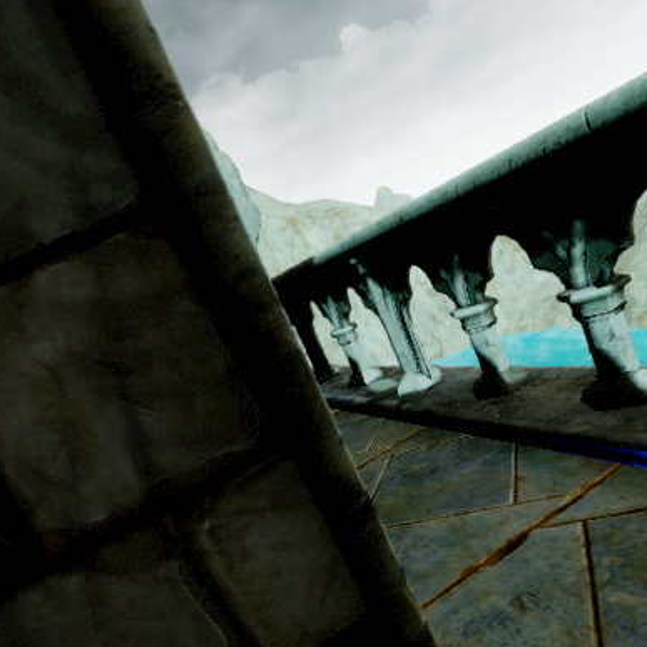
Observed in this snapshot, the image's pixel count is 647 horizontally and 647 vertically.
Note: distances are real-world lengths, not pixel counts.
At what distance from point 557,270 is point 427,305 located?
91.8 feet

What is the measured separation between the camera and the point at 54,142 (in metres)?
0.89

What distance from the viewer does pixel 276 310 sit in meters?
0.99

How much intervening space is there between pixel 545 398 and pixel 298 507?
7.82 feet

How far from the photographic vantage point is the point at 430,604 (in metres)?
1.89

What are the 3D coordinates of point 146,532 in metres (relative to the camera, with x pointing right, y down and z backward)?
(-0.31, 0.36, -0.87)

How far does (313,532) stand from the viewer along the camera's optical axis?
3.27 ft

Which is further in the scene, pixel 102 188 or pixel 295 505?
pixel 295 505

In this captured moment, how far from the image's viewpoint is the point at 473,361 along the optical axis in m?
27.9

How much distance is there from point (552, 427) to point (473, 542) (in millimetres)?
794

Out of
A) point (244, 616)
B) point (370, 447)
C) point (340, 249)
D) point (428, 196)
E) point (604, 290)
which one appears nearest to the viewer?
point (244, 616)

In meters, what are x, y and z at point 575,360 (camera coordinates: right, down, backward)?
(10.74, 1.73, -23.38)

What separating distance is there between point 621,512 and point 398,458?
152cm

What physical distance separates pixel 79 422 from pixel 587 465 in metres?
2.27

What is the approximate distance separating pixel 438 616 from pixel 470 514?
65 cm

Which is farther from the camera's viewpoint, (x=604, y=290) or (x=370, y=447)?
(x=370, y=447)

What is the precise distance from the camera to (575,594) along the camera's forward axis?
5.48 ft

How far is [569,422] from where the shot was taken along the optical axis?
2606 mm

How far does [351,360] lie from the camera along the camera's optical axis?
17.0 ft

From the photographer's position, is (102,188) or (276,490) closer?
(102,188)

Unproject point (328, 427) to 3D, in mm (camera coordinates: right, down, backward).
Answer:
(8, 202, -1004)

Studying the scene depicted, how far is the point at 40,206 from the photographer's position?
0.87m

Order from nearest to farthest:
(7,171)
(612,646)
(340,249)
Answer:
(7,171), (612,646), (340,249)
